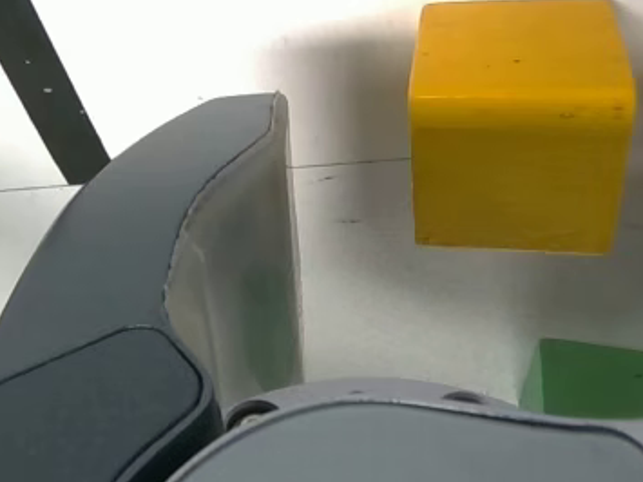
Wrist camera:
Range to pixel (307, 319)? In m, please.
0.245 m
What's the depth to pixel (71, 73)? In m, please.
0.192 m
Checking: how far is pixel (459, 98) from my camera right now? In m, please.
0.133 m
